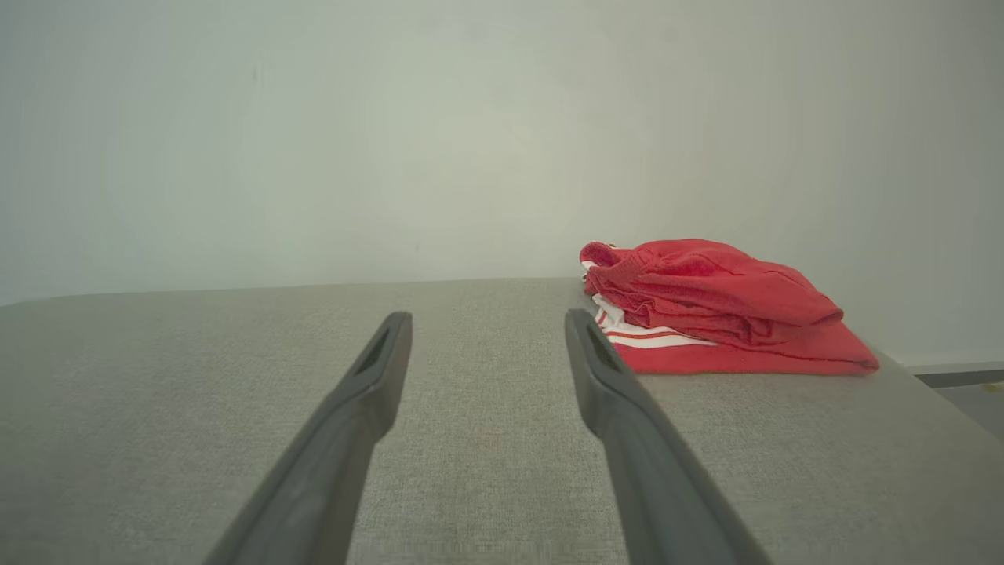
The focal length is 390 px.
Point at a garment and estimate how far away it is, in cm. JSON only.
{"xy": [688, 287], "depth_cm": 29.2}
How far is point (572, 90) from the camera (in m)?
0.524
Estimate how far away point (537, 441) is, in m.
0.233
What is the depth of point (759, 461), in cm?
21.9
